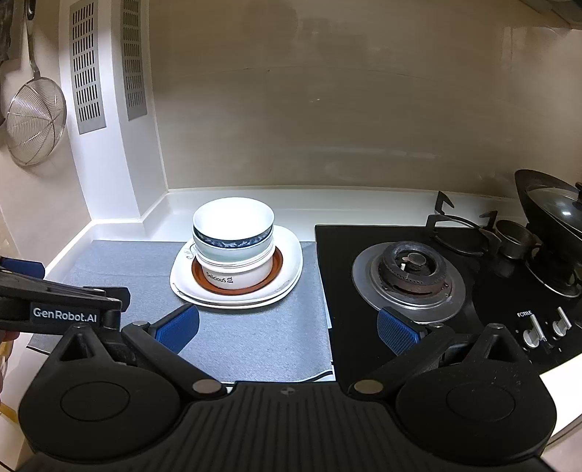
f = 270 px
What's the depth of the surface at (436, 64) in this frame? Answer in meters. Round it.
0.47
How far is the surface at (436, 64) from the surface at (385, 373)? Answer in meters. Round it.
0.66
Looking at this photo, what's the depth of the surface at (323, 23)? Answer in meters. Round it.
0.45
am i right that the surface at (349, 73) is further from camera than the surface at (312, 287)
Yep
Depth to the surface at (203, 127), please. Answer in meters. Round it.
0.58
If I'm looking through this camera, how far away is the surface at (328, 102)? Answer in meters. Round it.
0.54
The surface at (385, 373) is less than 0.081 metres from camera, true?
Yep
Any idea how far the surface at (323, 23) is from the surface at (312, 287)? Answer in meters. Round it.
0.52
